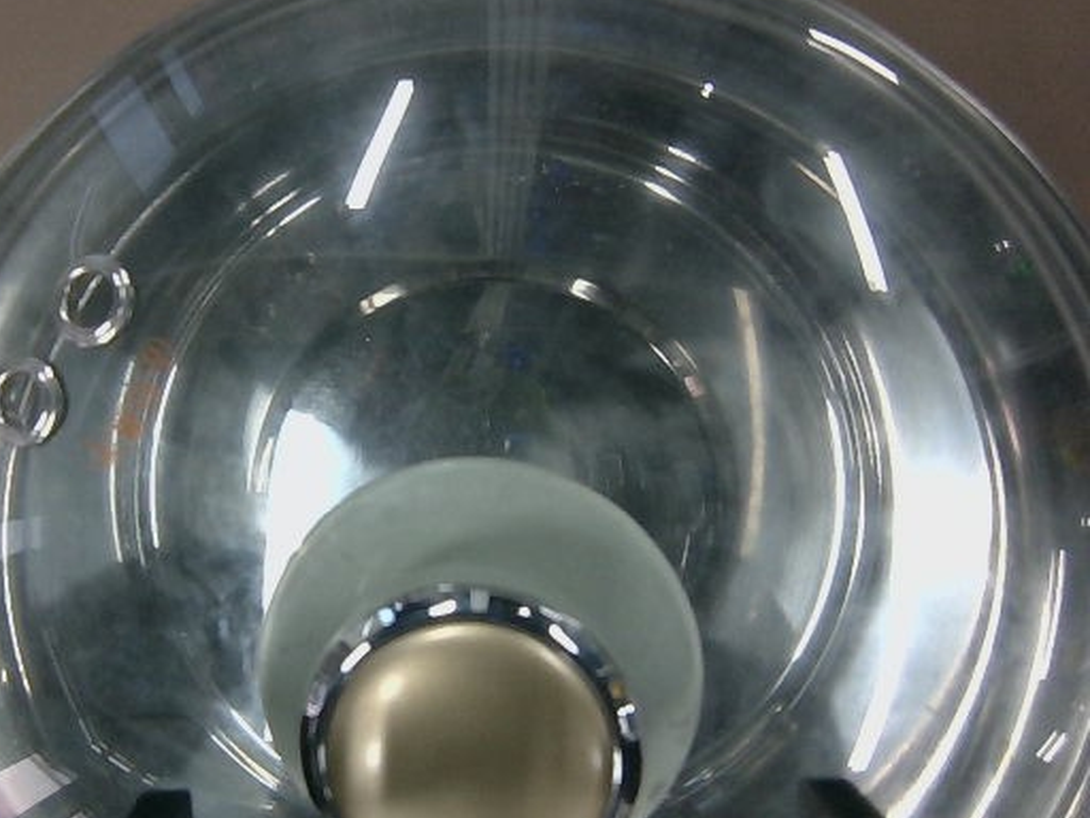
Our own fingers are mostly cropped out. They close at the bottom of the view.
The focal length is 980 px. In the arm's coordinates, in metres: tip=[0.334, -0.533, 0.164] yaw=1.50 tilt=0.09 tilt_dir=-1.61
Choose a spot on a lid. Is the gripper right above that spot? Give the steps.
Lid: pixel (601, 209)
Going straight down, the gripper lands at: (488, 807)
Error right in the image ~ 0.027 m
Error up in the image ~ 0.106 m
Image right, in the arm's axes = (cos(yaw), sin(yaw)) = (cos(1.50), sin(1.50)) = (0.071, 0.997)
Image up, in the arm's axes = (-sin(yaw), cos(yaw)) = (-0.997, 0.071)
Move = error right * image right + error up * image up = 0.027 * (0.071, 0.997) + 0.106 * (-0.997, 0.071) = (-0.104, 0.034) m
Goal = tip + move = (0.334, -0.533) + (-0.104, 0.034) = (0.230, -0.499) m
Distance to move = sqrt((-0.104)**2 + 0.034**2) = 0.109 m
Lined up (within 0.02 m)? 0.109 >= 0.02, so no
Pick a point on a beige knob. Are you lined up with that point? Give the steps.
Beige knob: pixel (473, 740)
Going straight down, the gripper lands at: (488, 807)
Error right in the image ~ -0.001 m
Error up in the image ~ 0.026 m
Image right, in the arm's axes = (cos(yaw), sin(yaw)) = (cos(1.50), sin(1.50)) = (0.071, 0.997)
Image up, in the arm's axes = (-sin(yaw), cos(yaw)) = (-0.997, 0.071)
Move = error right * image right + error up * image up = -0.001 * (0.071, 0.997) + 0.026 * (-0.997, 0.071) = (-0.026, 0.001) m
Goal = tip + move = (0.334, -0.533) + (-0.026, 0.001) = (0.308, -0.532) m
Distance to move = sqrt((-0.026)**2 + 0.001**2) = 0.026 m
Lined up (within 0.02 m)? 0.026 >= 0.02, so no
